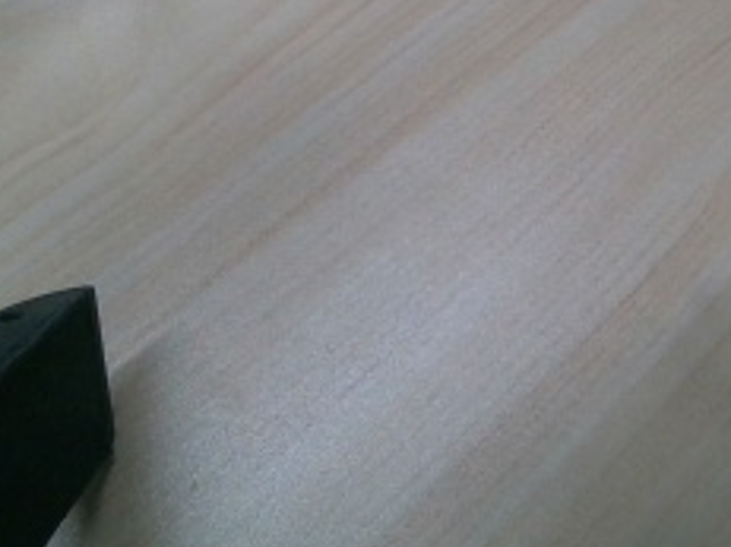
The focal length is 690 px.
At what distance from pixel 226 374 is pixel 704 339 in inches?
3.64

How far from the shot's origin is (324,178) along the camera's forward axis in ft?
0.488

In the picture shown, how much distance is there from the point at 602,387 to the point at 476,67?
7.9 centimetres

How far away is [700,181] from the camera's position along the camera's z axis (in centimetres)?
14.8

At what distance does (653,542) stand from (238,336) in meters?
0.083

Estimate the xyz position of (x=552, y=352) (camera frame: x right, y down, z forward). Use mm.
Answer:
(36, 15, 132)

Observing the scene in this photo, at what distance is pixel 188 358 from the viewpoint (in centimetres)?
13.3

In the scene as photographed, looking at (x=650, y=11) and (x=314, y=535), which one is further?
(x=650, y=11)

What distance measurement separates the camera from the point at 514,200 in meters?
0.146

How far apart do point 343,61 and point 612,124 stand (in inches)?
2.51

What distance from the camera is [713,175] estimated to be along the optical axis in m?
0.148

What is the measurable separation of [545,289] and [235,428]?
2.60 inches

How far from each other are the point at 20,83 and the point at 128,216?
0.159 feet

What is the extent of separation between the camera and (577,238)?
0.142 meters

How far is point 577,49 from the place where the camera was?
16.3 cm

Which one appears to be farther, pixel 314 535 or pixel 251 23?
pixel 251 23

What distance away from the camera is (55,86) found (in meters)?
0.162

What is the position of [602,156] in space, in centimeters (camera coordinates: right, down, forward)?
(5.2, -2.6, 15.1)

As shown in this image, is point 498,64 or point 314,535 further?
point 498,64

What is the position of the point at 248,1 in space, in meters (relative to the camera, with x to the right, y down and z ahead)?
(-0.029, -0.068, 0.172)

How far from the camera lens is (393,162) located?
15.0 cm
